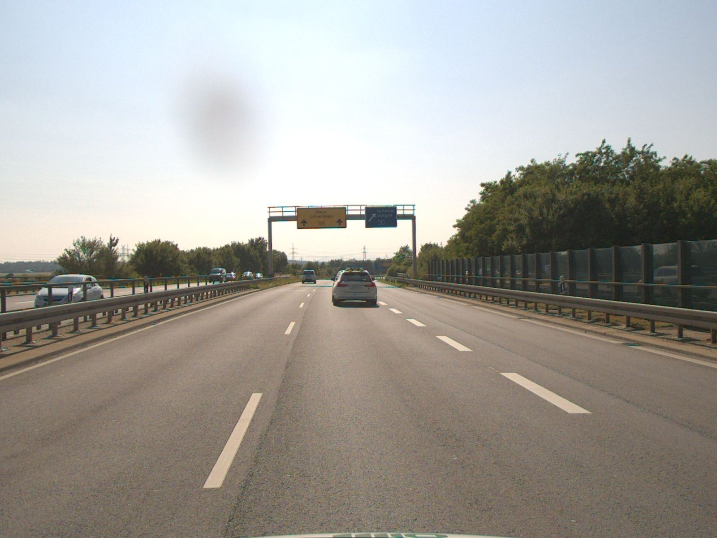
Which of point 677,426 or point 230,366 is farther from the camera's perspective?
point 230,366

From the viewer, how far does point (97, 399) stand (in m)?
8.62

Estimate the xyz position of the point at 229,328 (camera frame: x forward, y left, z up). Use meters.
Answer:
(18.82, 3.36, -1.49)

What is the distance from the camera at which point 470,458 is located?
596 centimetres

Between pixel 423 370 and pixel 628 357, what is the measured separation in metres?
4.15

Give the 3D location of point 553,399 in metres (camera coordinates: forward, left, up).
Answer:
(8.74, -2.34, -1.49)

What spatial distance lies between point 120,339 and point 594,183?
205ft

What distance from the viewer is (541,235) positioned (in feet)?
190

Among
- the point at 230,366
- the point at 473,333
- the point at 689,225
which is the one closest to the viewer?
the point at 230,366

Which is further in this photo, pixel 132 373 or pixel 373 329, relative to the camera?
pixel 373 329

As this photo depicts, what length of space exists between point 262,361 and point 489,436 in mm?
6112

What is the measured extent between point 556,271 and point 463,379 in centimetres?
1836

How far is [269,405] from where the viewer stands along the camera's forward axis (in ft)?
27.4

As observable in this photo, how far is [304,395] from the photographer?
8959mm

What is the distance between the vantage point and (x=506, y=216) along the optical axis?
64.5m

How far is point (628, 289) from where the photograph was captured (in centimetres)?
2091

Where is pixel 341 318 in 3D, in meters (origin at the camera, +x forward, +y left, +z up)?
(23.16, 0.55, -1.50)

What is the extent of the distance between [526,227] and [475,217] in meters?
20.1

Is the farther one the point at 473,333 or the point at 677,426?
the point at 473,333

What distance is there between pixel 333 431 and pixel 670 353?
8873 millimetres

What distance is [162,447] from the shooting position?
248 inches

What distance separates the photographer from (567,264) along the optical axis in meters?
25.5

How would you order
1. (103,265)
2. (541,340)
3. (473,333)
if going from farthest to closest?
(103,265), (473,333), (541,340)
